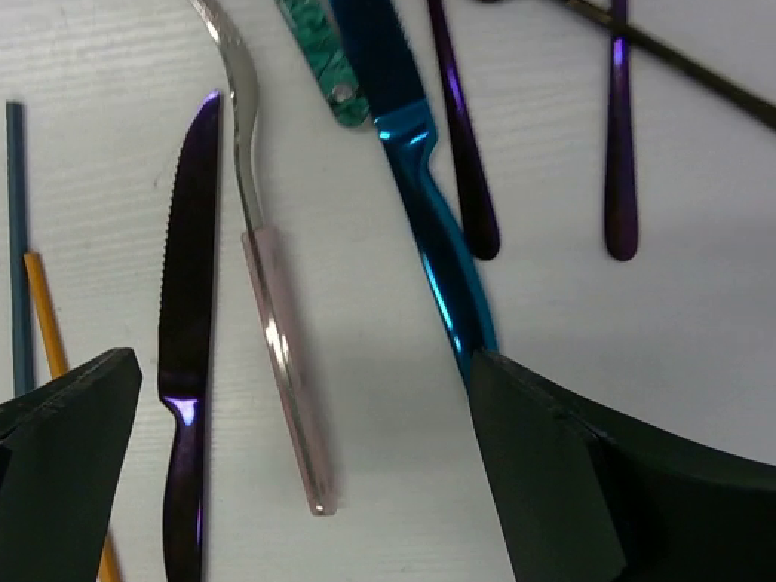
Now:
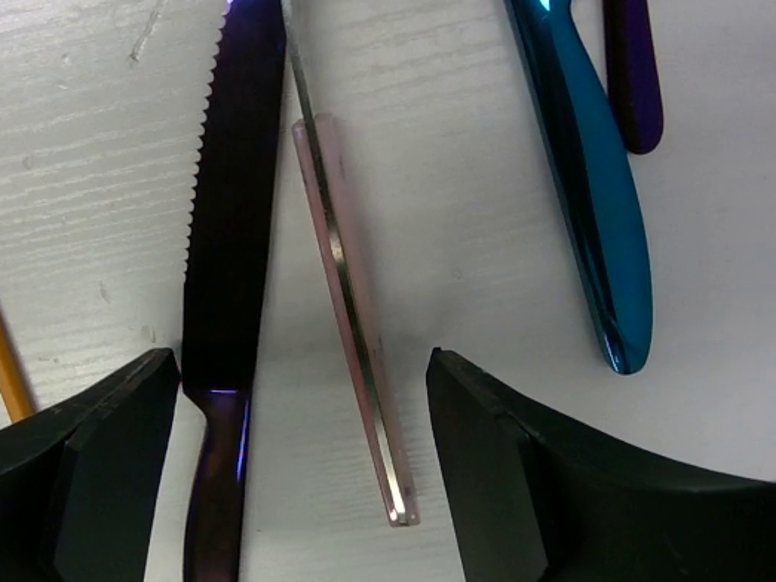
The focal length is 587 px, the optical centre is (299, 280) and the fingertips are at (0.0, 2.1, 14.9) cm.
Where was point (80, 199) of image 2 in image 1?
[117, 269]
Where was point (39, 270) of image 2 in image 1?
[88, 313]
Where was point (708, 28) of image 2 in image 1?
[527, 181]
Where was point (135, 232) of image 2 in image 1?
[149, 292]
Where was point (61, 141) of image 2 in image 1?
[108, 232]
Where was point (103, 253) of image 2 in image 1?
[128, 304]
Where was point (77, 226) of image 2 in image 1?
[114, 286]
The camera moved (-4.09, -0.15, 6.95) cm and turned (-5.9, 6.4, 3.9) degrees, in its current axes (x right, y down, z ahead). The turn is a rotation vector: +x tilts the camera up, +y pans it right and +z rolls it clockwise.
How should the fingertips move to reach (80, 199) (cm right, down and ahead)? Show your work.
In image 1: (117, 269)
Lens distortion: small
With the camera's turn undone = (117, 269) rotated by (5.9, -6.4, -3.9) degrees = (38, 222)
Shift in x = 38 - 80 = -42 px
Pixels from centre = 38 - 299 = -261 px
Depth = (focal length * move right - pixels from centre * move ahead) / shift = (587 * (-4.09) - (-261) * 6.95) / (-42) = (-2400.83 - (-1813.95)) / (-42) = -586.88 / (-42) = 14.0 cm
Right of the camera = (x - centre x) * depth / focal length = (80 - 299) * 14.0 / 587 = -5.2 cm
Down from the camera = (y - centre y) * depth / focal length = (199 - 280) * 14.0 / 587 = -1.9 cm
From the fingertips = (right, down, depth) - fingertips = (-5.2, -1.9, 14.0) - (0.0, 2.1, 14.9) = (-5.2, -4.0, -0.9) cm
Would closing now pinch that exact spot? no
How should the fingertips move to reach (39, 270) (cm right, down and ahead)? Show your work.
In image 1: (88, 313)
Lens distortion: small
With the camera's turn undone = (88, 313) rotated by (5.9, -6.4, -3.9) degrees = (12, 270)
Shift in x = 12 - 39 = -27 px
Pixels from centre = 12 - 299 = -287 px
Depth = (focal length * move right - pixels from centre * move ahead) / shift = (587 * (-4.09) - (-287) * 6.95) / (-27) = (-2400.83 - (-1994.65)) / (-27) = -406.18 / (-27) = 15.0 cm
Right of the camera = (x - centre x) * depth / focal length = (39 - 299) * 15.0 / 587 = -6.6 cm
Down from the camera = (y - centre y) * depth / focal length = (270 - 280) * 15.0 / 587 = -0.3 cm
From the fingertips = (right, down, depth) - fingertips = (-6.6, -0.3, 15.0) - (0.0, 2.1, 14.9) = (-6.6, -2.4, 0.1) cm
Would closing now pinch that exact spot? no
